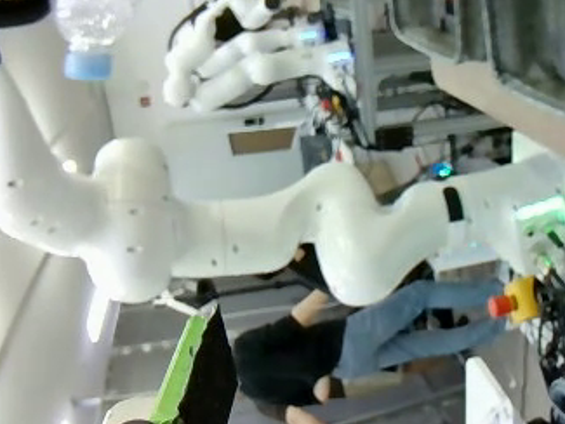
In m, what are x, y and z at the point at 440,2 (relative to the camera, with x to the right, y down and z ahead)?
(0.235, -0.316, 0.904)

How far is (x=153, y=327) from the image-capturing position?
494.8 cm

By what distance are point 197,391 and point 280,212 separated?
798 millimetres

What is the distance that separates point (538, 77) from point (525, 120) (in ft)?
0.416

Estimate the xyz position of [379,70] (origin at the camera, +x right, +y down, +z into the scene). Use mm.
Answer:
(347, -512, 2247)

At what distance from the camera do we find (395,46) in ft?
7.404

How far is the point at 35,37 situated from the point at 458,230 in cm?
412.6

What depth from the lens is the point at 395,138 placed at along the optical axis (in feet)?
8.212

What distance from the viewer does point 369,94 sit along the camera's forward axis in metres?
2.231

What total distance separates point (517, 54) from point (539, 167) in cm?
38.8

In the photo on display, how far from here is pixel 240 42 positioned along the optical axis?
7.995ft

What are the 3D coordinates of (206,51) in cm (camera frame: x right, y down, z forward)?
(-31.5, -63.2, 247.6)

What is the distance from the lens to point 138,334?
4.923 metres

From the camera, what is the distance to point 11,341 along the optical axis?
324.0 centimetres

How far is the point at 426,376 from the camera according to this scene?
4564 millimetres

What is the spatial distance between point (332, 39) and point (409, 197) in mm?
1575

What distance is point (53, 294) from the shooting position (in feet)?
13.216
